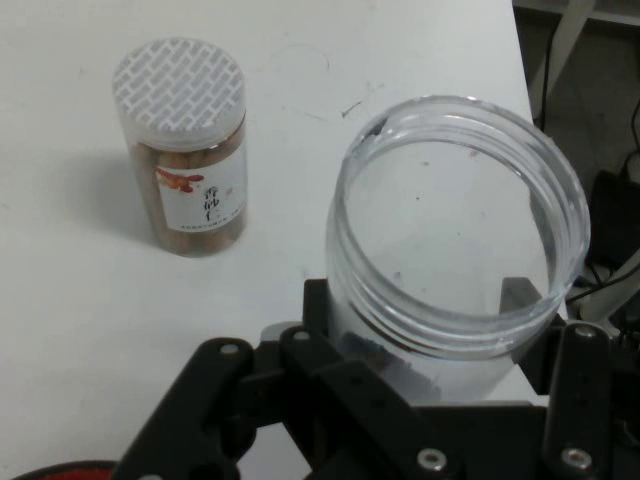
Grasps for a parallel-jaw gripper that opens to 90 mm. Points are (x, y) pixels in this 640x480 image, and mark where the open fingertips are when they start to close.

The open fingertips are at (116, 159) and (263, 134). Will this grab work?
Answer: Yes

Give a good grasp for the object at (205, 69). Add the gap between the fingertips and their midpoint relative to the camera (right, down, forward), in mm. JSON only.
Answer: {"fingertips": [[101, 134], [265, 117]], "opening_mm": 85, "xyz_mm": [-71, -60, 322]}

